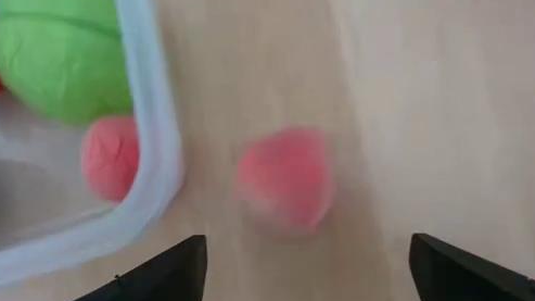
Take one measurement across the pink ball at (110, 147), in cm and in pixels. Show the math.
Actual span ≈ 2.8 cm
Edges: (110, 116), (110, 200)
Apparent span = 200 - 116 = 84 px
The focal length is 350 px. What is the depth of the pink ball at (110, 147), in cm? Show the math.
Depth = focal length · actual span / apparent span = 350 · 2.8 / 84 = 11.7 cm
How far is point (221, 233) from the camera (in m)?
0.135
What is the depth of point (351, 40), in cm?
13.3
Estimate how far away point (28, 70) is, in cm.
11.0
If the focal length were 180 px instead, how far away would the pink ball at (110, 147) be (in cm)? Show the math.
Depth = focal length · actual span / apparent span = 180 · 2.8 / 84 = 6.0 cm
